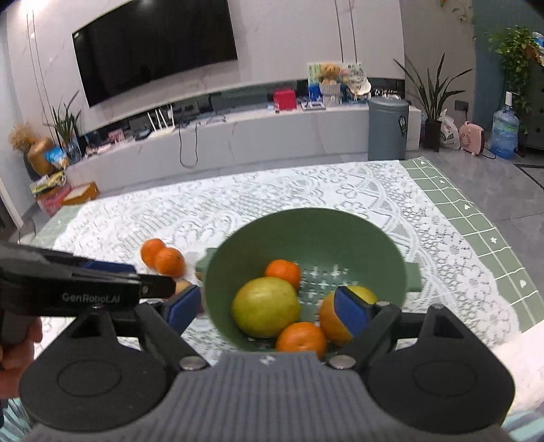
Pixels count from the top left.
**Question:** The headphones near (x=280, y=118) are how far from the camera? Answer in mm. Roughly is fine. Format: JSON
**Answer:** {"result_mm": null}

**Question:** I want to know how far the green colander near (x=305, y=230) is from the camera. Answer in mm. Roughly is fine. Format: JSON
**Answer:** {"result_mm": 314}

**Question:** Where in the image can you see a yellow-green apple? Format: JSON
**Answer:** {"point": [265, 306]}

